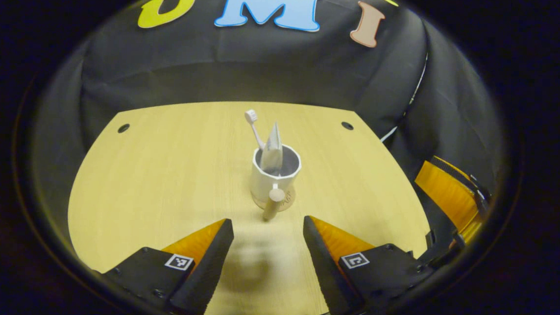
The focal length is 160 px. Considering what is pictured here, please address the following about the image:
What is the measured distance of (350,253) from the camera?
0.258 feet

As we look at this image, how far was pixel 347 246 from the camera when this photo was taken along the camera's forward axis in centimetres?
8.9

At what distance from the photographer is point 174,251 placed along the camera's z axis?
0.071m

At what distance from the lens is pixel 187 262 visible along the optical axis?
0.059m

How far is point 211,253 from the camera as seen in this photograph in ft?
0.271

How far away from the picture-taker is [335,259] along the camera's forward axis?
7.6 centimetres

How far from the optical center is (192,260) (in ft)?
0.206
